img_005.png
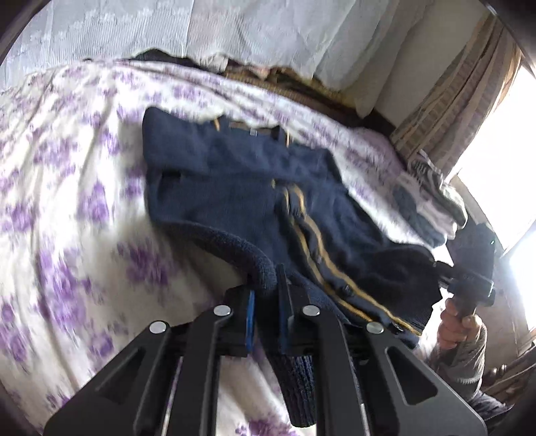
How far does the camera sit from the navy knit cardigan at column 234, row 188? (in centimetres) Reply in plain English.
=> From the lens, the navy knit cardigan at column 234, row 188 is about 23.2cm away.
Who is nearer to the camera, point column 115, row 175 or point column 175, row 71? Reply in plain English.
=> Looking at point column 115, row 175 and point column 175, row 71, what sits nearer the lens is point column 115, row 175.
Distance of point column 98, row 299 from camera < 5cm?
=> no
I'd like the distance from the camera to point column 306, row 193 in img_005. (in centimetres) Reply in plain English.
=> The picture puts point column 306, row 193 in img_005 at a depth of 28.7cm.
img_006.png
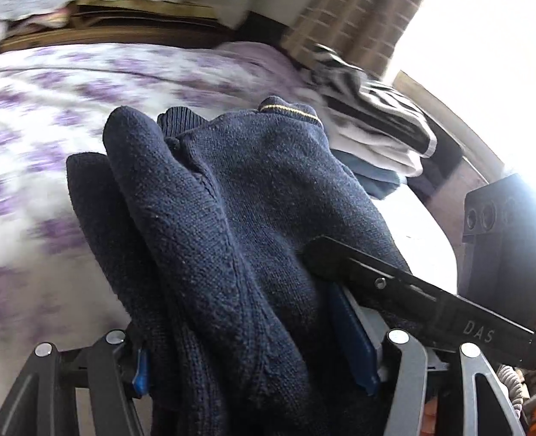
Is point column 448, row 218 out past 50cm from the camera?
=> yes
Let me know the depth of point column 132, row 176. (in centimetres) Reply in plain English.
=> From the viewpoint of this photo, point column 132, row 176 is 8.7cm away.
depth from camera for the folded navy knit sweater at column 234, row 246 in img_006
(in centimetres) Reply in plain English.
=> The distance from the camera to the folded navy knit sweater at column 234, row 246 in img_006 is 9.8cm.
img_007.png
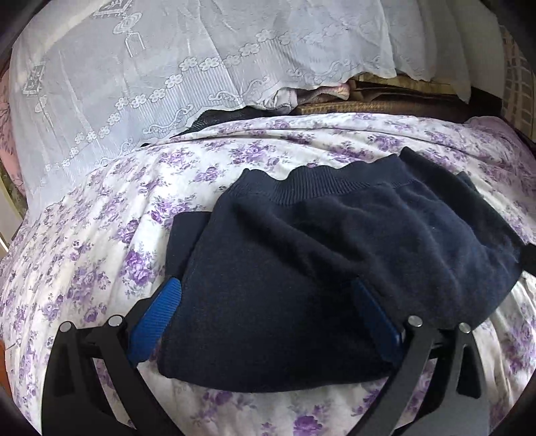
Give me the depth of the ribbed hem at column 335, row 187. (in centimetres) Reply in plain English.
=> The ribbed hem at column 335, row 187 sits 20.4cm from the camera.
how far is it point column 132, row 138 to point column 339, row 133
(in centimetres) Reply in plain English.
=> The distance separating point column 132, row 138 and point column 339, row 133 is roughly 59.6cm.
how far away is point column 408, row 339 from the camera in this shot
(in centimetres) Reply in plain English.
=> In camera coordinates, point column 408, row 339 has a depth of 5.6cm.
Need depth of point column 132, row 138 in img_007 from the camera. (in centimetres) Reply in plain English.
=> The scene depth at point column 132, row 138 in img_007 is 51.9cm.
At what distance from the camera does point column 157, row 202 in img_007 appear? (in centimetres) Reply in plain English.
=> Point column 157, row 202 in img_007 is at a depth of 25.9cm.
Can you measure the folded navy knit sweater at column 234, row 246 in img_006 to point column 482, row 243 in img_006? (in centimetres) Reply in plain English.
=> From the folded navy knit sweater at column 234, row 246 in img_006 to point column 482, row 243 in img_006 it is 17.5cm.
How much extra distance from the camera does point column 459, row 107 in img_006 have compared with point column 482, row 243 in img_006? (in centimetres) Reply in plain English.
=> The additional distance from the camera to point column 459, row 107 in img_006, beyond point column 482, row 243 in img_006, is 54.7cm.
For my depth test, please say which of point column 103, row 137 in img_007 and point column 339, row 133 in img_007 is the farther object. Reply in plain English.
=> Comparing how far point column 103, row 137 in img_007 and point column 339, row 133 in img_007 are from the camera, the farther is point column 103, row 137 in img_007.
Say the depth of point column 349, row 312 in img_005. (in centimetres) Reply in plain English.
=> Relative to the camera, point column 349, row 312 in img_005 sits at a depth of 18.5cm.
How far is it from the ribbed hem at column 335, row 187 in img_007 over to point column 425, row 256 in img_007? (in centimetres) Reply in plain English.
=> The real-world distance between the ribbed hem at column 335, row 187 in img_007 and point column 425, row 256 in img_007 is approximately 11.7cm.
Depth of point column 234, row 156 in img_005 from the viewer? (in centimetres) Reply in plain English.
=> The distance between the lens and point column 234, row 156 in img_005 is 27.2cm.
